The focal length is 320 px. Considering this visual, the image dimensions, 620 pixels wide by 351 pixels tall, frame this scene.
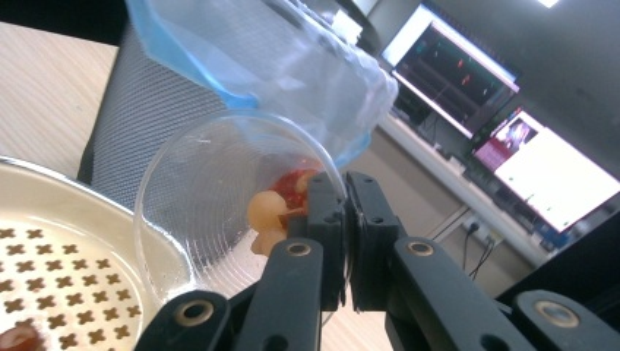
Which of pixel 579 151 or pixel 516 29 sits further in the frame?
pixel 516 29

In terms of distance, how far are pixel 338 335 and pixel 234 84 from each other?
1.125ft

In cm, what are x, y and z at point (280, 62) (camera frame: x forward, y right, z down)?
(18.8, -1.7, -6.7)

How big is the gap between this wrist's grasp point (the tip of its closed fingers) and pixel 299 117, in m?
0.112

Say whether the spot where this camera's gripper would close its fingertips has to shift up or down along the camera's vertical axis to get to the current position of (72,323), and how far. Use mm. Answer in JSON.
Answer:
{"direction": "down", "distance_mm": 64}

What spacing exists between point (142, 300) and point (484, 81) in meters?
1.850

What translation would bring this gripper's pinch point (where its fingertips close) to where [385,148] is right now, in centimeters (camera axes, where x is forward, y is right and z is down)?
(143.5, 36.0, -13.7)

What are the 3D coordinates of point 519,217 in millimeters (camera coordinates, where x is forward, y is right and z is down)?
(1593, 1061, 212)

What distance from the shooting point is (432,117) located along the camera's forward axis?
178.9cm

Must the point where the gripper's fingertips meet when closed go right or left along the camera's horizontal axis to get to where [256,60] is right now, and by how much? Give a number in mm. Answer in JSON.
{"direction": "left", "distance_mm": 40}

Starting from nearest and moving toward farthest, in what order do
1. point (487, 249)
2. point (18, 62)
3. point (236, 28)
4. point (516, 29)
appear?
point (236, 28) → point (18, 62) → point (487, 249) → point (516, 29)

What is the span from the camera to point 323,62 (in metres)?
0.194

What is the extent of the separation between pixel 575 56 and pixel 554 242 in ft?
9.170

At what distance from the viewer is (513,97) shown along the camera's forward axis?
5.225 feet

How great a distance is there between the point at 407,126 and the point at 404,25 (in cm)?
282.5

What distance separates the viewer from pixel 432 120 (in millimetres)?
1790

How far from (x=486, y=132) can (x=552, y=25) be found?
2649mm

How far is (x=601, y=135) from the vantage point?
3389mm

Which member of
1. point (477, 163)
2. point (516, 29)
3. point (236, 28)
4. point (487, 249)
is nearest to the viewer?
point (236, 28)

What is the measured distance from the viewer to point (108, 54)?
1.835 ft

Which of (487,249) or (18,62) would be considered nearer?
(18,62)

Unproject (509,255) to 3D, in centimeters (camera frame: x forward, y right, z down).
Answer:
(141.5, 89.7, 35.9)

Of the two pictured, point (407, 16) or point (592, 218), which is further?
point (407, 16)

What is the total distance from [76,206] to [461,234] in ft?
5.158

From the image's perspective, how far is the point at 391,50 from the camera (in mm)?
3933

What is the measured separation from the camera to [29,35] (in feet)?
1.525

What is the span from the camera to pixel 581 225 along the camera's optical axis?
59.26 inches
